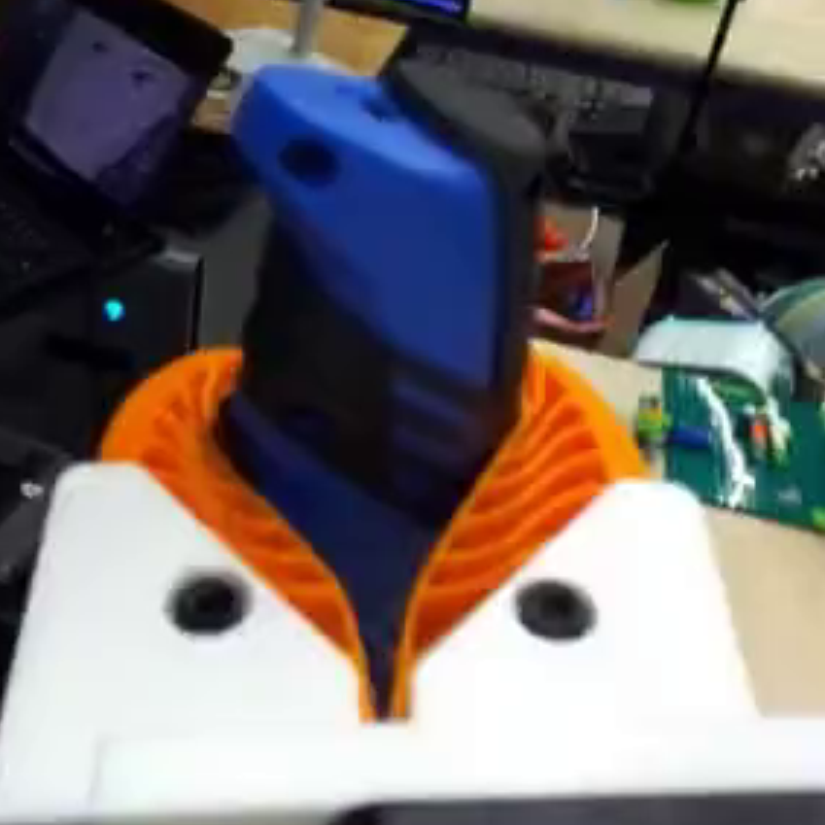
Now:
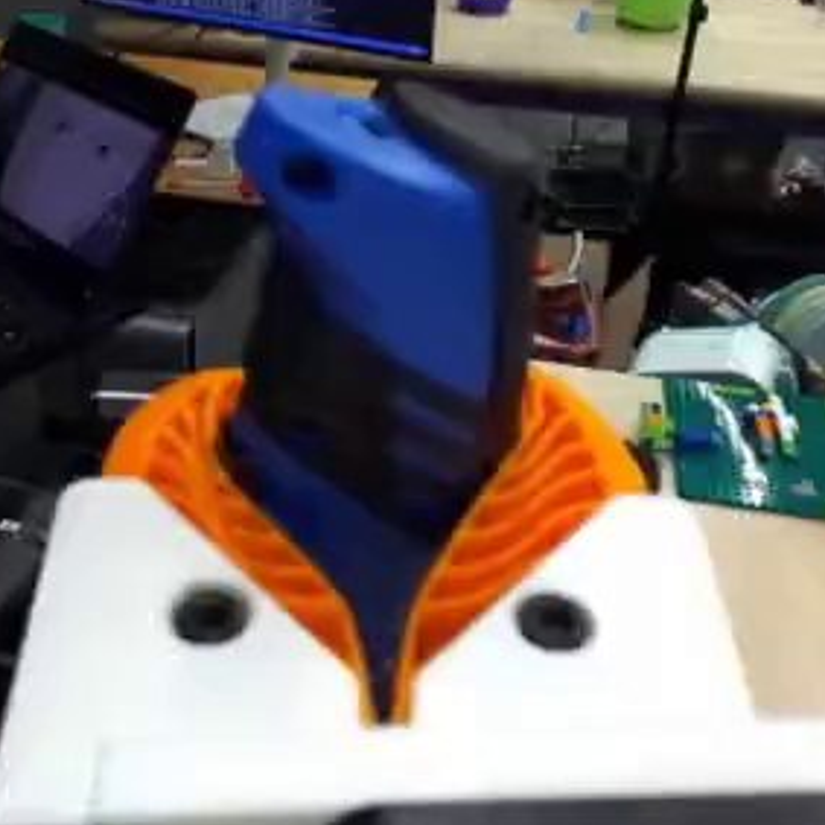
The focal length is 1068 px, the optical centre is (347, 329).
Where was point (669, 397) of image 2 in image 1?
[667, 392]
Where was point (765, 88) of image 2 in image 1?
[794, 74]
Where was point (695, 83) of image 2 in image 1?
[725, 62]
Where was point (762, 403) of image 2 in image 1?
[758, 406]
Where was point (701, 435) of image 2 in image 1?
[695, 433]
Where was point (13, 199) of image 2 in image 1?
[39, 124]
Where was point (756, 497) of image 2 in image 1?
[743, 499]
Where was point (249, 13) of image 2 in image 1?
out of view
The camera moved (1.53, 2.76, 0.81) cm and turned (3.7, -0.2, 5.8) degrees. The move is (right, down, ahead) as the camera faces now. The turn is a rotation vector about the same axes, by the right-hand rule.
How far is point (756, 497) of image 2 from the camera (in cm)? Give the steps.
Same point in image 1: (743, 499)
Lens distortion: small
Corrected for the turn = (743, 499) rotated by (-3.7, 0.2, -5.8) degrees = (771, 529)
Disparity in y = 529 − 497 = 32 px
Pixels from centre = 529 − 329 = 200 px
Depth = (focal length × move down − pixels from centre × move ahead) / disparity = (1068 × 2.76 − 200 × 0.81) / 32 = (2947.68 − 162) / 32 = 2785.68 / 32 = 87.1 cm
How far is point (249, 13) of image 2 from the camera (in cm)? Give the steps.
Same point in image 1: out of view, so can't triangulate
Depth ≈ 165.4 cm
